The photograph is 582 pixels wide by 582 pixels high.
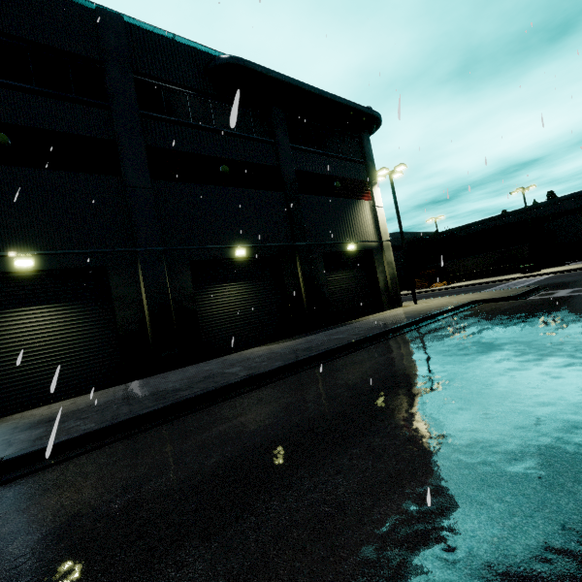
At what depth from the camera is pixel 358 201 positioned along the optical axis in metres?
21.3

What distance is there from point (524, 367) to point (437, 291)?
117 ft

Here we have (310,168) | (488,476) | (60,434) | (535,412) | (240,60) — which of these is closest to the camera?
(488,476)

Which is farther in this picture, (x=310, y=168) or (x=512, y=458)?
(x=310, y=168)

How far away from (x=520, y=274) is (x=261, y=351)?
36986 mm

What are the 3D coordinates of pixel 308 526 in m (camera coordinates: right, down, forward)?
(0.17, 2.19, 2.90)

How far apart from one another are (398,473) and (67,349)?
11.7 meters

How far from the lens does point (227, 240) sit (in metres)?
14.8

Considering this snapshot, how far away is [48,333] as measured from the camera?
422 inches

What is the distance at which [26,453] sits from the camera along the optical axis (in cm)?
569

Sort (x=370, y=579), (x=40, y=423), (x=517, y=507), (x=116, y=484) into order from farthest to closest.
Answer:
(x=40, y=423) > (x=116, y=484) > (x=517, y=507) > (x=370, y=579)

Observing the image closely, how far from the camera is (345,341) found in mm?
11242

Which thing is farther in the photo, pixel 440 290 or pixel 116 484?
pixel 440 290

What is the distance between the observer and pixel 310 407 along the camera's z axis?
601cm

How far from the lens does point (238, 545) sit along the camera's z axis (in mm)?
2841

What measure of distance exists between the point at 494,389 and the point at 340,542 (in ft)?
13.1

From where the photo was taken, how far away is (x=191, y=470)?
442cm

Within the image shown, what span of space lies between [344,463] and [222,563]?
1.72 meters

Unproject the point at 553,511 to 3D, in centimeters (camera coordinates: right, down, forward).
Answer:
(216, 181, 251)

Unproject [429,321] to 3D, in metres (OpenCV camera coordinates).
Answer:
(6.28, 1.38, 13.91)

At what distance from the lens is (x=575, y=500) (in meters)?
2.58

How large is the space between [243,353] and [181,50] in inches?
571

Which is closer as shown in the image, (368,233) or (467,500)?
(467,500)
